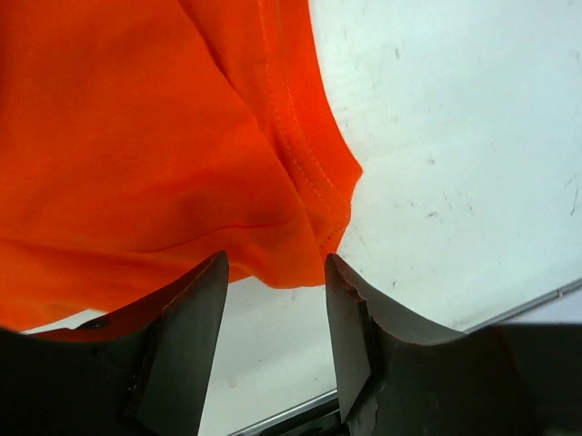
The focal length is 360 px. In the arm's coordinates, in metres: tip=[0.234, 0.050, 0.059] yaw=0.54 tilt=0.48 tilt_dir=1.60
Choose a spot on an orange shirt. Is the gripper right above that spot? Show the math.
Orange shirt: at (170, 136)
Going straight down, the gripper lands at: (258, 216)
Offset right in the picture ≈ -0.039 m
Offset up in the picture ≈ 0.044 m
Picture right, in the arm's axes = (cos(yaw), sin(yaw)) = (cos(0.54), sin(0.54)) = (0.858, 0.514)
Picture up, in the arm's axes = (-sin(yaw), cos(yaw)) = (-0.514, 0.858)
Move = offset right × picture right + offset up × picture up = -0.039 × (0.858, 0.514) + 0.044 × (-0.514, 0.858) = (-0.056, 0.018) m
Goal = tip + move = (0.234, 0.050) + (-0.056, 0.018) = (0.178, 0.068) m
Length of the move = √((-0.056)² + 0.018²) = 0.059 m
Lined up (within 0.02 m)? 0.059 ≥ 0.02, so no
